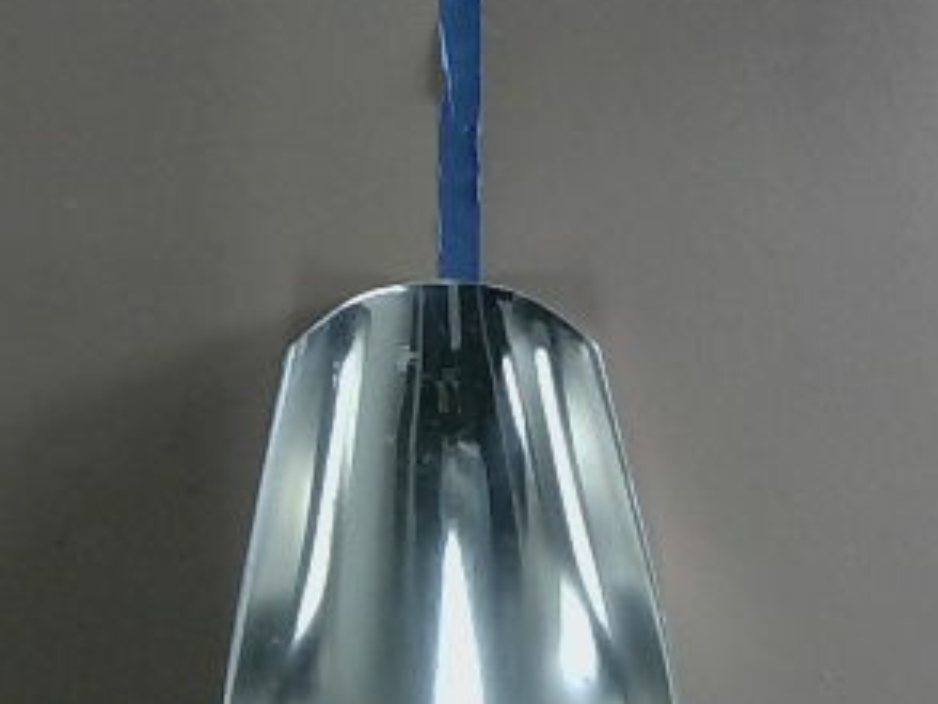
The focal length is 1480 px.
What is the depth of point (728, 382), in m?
0.351
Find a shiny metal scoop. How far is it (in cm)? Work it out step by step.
Position in the image: (449, 696)
Edge pixels: (235, 636), (661, 636)
Size in pixels = 661 − 235 = 426 px
Actual size ≈ 9.3 cm
Distance = focal length × actual size / size in pixels = 1480 × 9.3 / 426 = 32.3 cm
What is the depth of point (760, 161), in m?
0.350
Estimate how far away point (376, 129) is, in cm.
34.4
